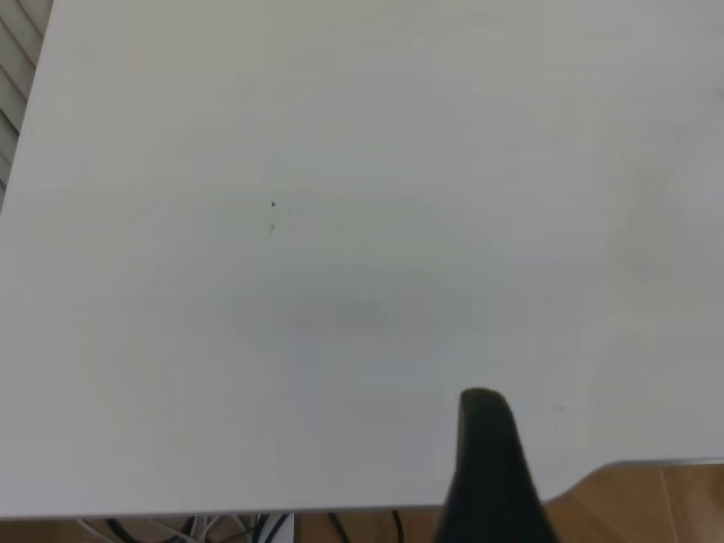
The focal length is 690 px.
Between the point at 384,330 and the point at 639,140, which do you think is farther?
the point at 639,140

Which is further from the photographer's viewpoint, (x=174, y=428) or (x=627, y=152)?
(x=627, y=152)

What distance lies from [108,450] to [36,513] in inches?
2.32

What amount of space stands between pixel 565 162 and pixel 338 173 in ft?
0.613

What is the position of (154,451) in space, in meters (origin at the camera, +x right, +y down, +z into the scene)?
(-0.150, 0.120, 0.486)

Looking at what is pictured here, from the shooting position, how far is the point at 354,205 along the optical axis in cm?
56.5

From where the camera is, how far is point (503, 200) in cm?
56.0

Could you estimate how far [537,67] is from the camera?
61.8cm

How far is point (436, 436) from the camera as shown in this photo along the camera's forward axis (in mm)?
106

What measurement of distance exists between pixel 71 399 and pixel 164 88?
0.286 m

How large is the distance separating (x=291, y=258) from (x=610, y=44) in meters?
0.346

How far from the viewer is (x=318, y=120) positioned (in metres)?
0.603

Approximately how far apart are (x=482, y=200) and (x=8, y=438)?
394 mm

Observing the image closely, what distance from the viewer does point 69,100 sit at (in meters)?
0.623

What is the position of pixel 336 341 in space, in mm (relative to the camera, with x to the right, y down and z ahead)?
(-25, 46, 515)

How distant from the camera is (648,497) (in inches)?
57.63

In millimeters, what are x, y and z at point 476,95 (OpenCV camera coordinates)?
(93, -161, 607)

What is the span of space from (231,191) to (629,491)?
122.7cm

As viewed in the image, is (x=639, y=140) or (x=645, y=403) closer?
(x=645, y=403)

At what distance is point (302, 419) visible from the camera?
1.611 ft

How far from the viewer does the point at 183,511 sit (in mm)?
469
